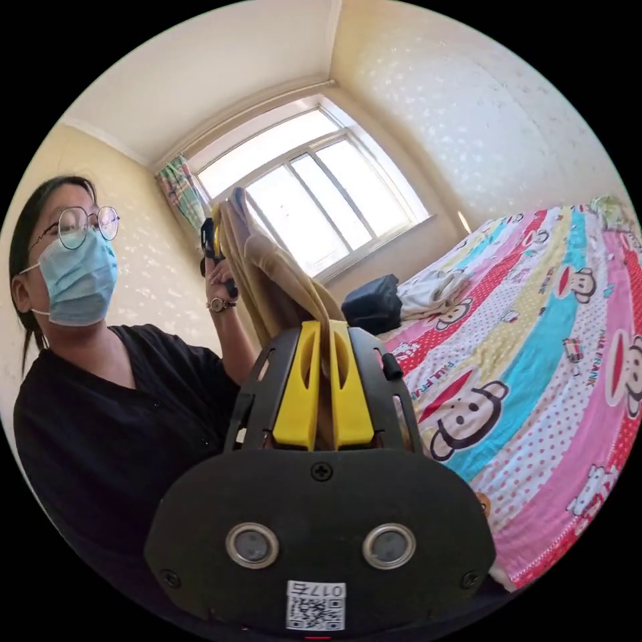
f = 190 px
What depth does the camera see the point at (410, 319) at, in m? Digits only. 0.75
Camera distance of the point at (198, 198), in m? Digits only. 1.21
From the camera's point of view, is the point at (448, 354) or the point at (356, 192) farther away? point at (356, 192)
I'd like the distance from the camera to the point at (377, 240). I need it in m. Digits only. 1.60
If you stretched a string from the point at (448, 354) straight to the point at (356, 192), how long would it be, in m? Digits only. 1.79
